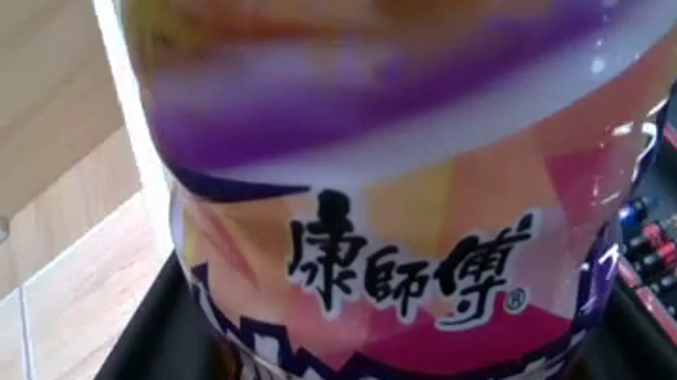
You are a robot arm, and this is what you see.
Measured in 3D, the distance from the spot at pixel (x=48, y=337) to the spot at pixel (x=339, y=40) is 42.8 cm.
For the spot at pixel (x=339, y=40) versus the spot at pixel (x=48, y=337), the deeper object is the spot at pixel (x=48, y=337).
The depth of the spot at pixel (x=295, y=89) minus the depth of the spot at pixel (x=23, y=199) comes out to -130.3 cm.
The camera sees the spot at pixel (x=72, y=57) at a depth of 119.1 cm.
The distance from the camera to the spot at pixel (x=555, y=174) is 6.4 cm.
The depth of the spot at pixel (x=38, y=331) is 42.6 cm.
